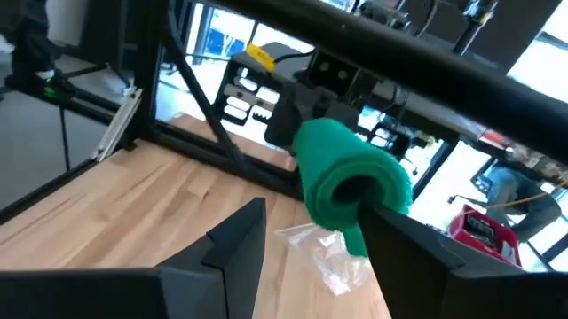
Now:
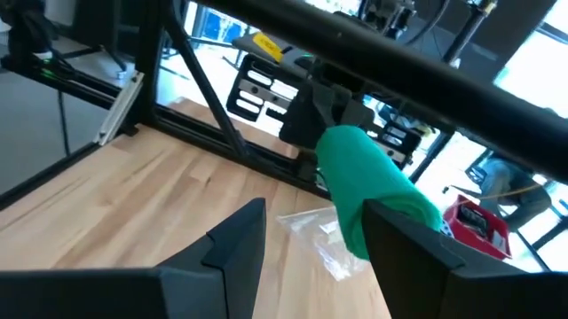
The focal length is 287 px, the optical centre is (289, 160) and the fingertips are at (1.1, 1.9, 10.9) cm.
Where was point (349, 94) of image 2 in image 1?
[334, 96]
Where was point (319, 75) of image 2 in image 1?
[305, 79]
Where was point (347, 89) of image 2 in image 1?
[332, 91]
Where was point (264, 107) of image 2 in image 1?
[251, 112]
